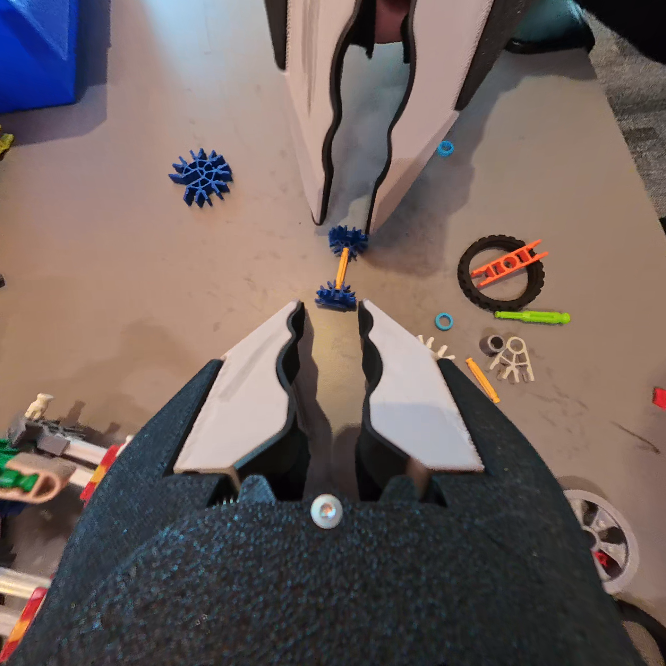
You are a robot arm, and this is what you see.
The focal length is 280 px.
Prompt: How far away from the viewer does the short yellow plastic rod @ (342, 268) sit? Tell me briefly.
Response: Measured from the camera, the short yellow plastic rod @ (342, 268) is 0.157 metres away.

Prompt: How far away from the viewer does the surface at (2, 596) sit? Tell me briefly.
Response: Measured from the camera, the surface at (2, 596) is 0.130 metres away.

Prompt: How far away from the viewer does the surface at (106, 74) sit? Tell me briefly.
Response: Measured from the camera, the surface at (106, 74) is 0.197 metres away.

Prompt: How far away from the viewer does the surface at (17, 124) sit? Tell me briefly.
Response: Measured from the camera, the surface at (17, 124) is 0.189 metres away.

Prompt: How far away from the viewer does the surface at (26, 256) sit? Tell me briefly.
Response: Measured from the camera, the surface at (26, 256) is 0.168 metres away.

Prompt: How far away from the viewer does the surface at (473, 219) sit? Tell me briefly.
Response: Measured from the camera, the surface at (473, 219) is 0.169 metres away.

